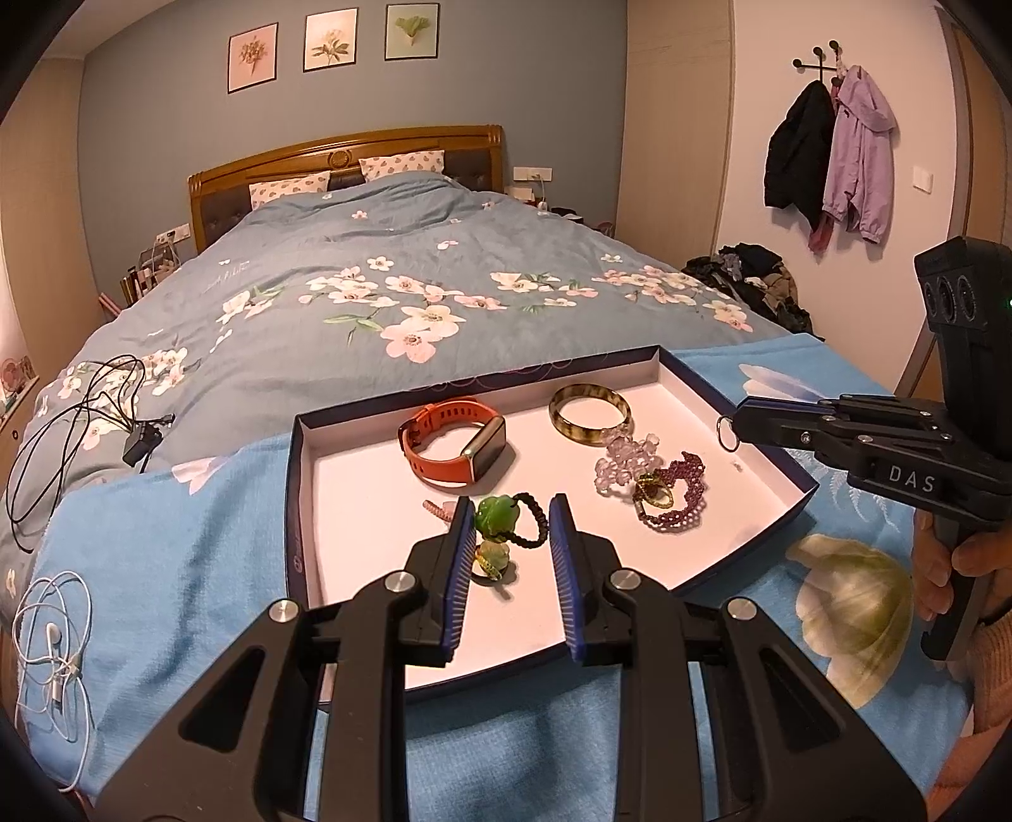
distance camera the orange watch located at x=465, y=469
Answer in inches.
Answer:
8.7 in
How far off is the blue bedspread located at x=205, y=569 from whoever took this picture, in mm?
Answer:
160 mm
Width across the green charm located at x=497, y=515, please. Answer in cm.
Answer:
1.3 cm
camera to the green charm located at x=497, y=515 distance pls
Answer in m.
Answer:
0.118 m
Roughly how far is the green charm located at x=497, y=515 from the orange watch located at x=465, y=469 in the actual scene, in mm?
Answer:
106 mm
